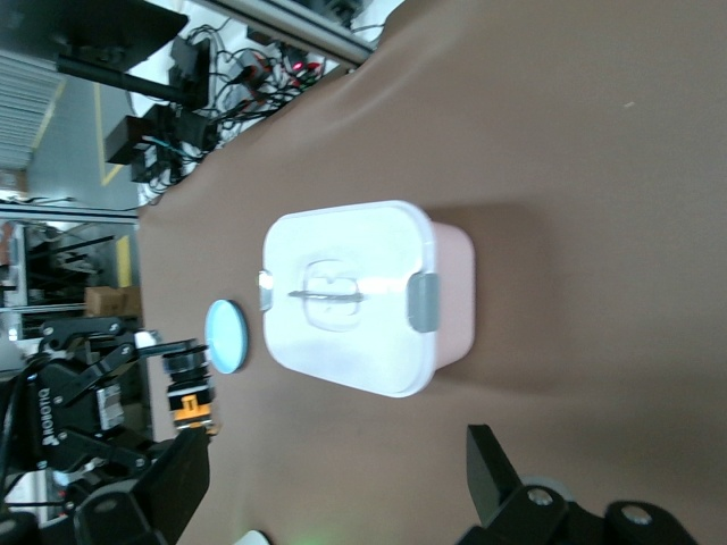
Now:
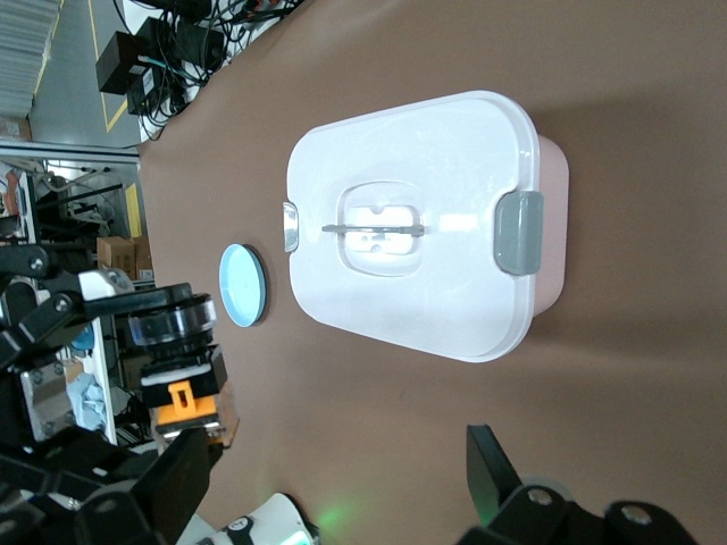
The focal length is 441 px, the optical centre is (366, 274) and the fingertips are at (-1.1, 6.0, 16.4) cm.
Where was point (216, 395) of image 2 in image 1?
[210, 403]
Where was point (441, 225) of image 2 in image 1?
[373, 294]
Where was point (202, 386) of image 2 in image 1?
[202, 398]
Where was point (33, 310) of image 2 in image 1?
[109, 353]
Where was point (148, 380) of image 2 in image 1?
[171, 393]
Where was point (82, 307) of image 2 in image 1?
[136, 352]
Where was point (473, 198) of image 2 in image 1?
[393, 276]
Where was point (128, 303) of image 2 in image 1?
[162, 350]
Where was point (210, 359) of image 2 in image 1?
[207, 383]
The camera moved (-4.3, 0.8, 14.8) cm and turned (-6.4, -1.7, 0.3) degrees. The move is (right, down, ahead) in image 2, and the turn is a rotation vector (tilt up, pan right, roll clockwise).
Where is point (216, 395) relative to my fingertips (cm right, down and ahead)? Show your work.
Same point in image 1: (210, 403)
Lens distortion: small
With the camera's turn undone = (210, 403) rotated by (6.4, 1.7, -0.3) degrees = (229, 351)
Shift in y = 351 − 395 = -44 px
Pixels from centre = 351 − 274 = 77 px
Depth = (focal length × move down − pixels from centre × move ahead) ÷ shift = (441 × 0.8 − 77 × 14.8) ÷ (-44) = (352.8 − 1139.6) ÷ (-44) = -786.8 ÷ (-44) = 17.9 cm
Right of the camera = (x − centre x) × depth ÷ focal length = (216 − 366) × 17.9 ÷ 441 = -6.1 cm
Down from the camera = (y − centre y) × depth ÷ focal length = (395 − 274) × 17.9 ÷ 441 = 4.9 cm
Offset = (right, down, depth) − fingertips = (-6.1, 4.9, 17.9) − (-1.1, 6.0, 16.4) = (-5.0, -1.1, 1.5) cm
If I closed now, would that point be between the fingertips? no
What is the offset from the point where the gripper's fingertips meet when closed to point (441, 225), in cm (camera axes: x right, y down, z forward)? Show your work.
Same point in image 1: (373, 294)
Lens distortion: small
With the camera's turn undone = (373, 294) rotated by (6.4, 1.7, -0.3) degrees = (386, 245)
Shift in x = 386 − 441 = -55 px
Pixels from centre = 386 − 366 = 20 px
Depth = (focal length × move right − pixels from centre × move ahead) ÷ shift = (441 × (-4.3) − 20 × 14.8) ÷ (-55) = (-1896.3 − 296) ÷ (-55) = -2192.3 ÷ (-55) = 39.9 cm
Right of the camera = (x − centre x) × depth ÷ focal length = (441 − 366) × 39.9 ÷ 441 = 6.8 cm
Down from the camera = (y − centre y) × depth ÷ focal length = (225 − 274) × 39.9 ÷ 441 = -4.4 cm
Offset = (right, down, depth) − fingertips = (6.8, -4.4, 39.9) − (-1.1, 6.0, 16.4) = (7.9, -10.4, 23.5) cm
If I closed now, would that point be between the fingertips? no
